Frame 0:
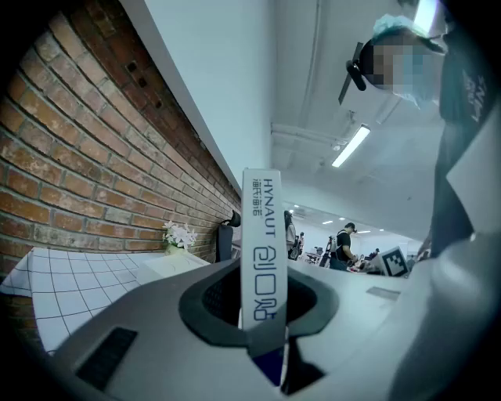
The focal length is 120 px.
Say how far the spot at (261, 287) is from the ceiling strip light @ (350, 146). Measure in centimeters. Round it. 250
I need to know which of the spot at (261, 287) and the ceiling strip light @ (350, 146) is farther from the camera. ceiling strip light @ (350, 146)
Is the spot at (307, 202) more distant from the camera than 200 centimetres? Yes.
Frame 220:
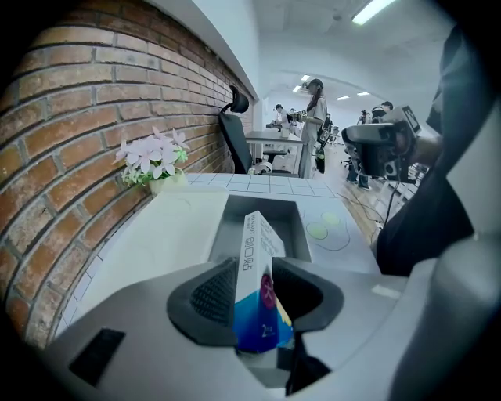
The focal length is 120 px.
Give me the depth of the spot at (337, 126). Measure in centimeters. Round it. 372
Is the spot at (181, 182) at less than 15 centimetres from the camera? No.
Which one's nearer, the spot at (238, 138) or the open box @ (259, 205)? open box @ (259, 205)
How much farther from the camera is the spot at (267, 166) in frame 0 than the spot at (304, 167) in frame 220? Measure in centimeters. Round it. 109
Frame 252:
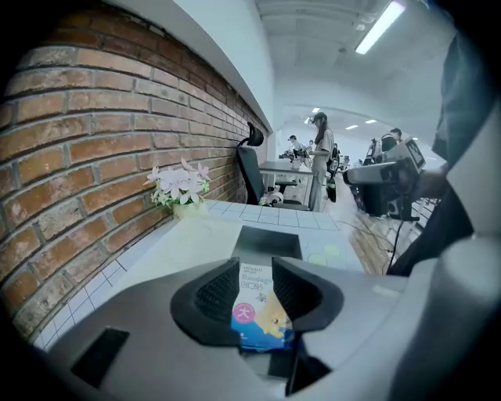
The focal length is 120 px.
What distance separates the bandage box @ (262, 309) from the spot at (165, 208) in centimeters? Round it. 43
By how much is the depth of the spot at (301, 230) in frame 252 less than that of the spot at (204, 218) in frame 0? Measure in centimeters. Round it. 63
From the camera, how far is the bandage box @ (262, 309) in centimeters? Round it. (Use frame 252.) 14
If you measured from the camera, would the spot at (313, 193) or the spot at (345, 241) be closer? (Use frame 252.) spot at (345, 241)
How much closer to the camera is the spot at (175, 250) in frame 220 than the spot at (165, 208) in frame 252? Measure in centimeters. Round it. 25
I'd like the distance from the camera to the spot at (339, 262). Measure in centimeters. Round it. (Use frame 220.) 17
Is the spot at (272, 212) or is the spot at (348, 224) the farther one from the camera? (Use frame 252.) spot at (348, 224)
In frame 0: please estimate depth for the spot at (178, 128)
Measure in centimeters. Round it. 48
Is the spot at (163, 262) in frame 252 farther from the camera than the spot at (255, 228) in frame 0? Yes.
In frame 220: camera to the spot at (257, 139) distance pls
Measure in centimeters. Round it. 143
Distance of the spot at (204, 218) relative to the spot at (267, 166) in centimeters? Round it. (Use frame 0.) 214
